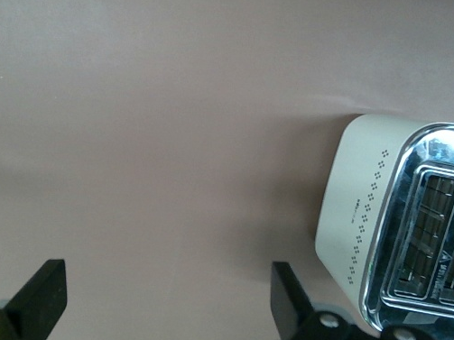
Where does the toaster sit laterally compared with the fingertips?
23.2cm right
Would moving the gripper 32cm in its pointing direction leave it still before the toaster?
no
